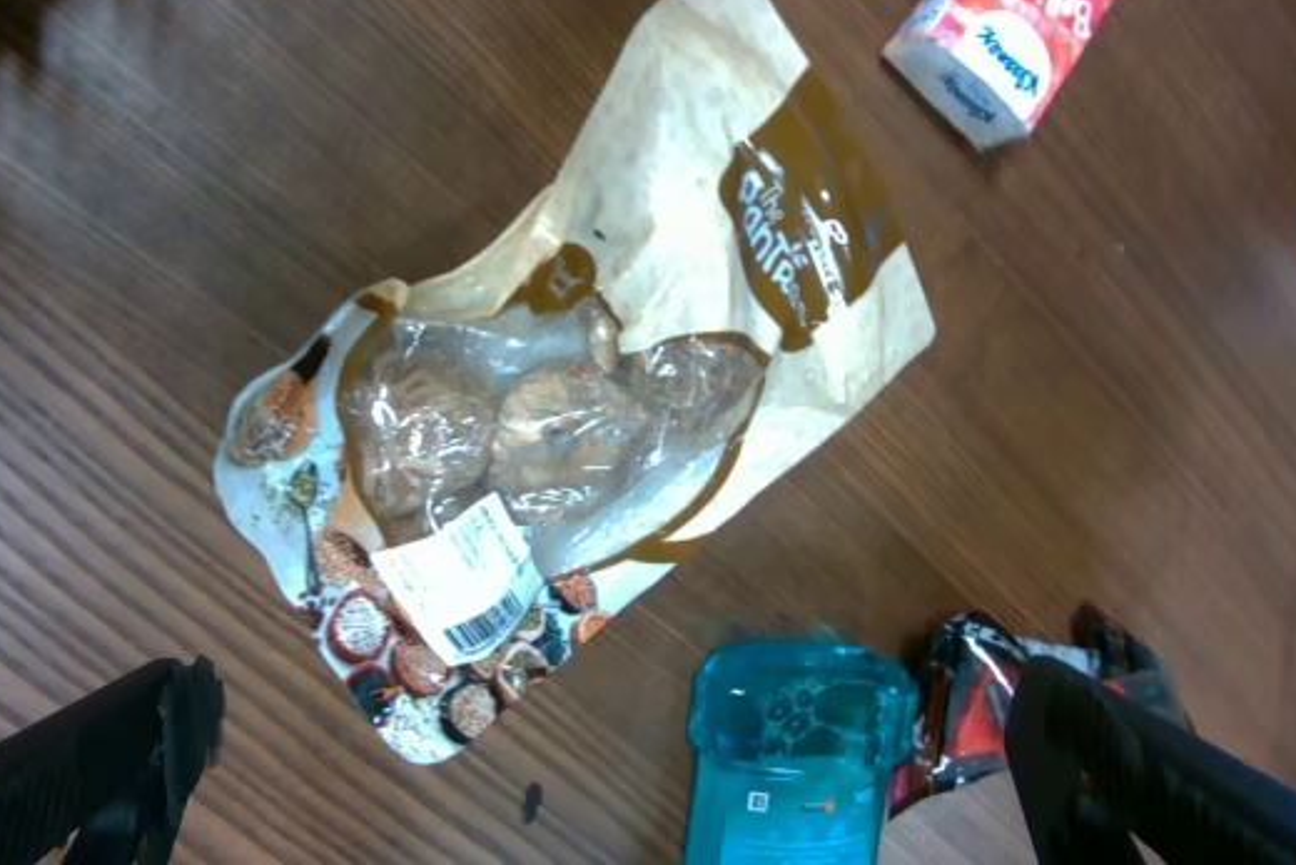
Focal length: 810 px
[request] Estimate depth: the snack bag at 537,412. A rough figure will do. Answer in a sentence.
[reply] Seen from the camera, the snack bag at 537,412 lies at a depth of 22 centimetres.
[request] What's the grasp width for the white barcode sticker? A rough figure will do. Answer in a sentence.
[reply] Width-wise, the white barcode sticker comes in at 4 centimetres.
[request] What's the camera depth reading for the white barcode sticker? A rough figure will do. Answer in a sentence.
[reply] The white barcode sticker appears at a camera distance of 22 centimetres.
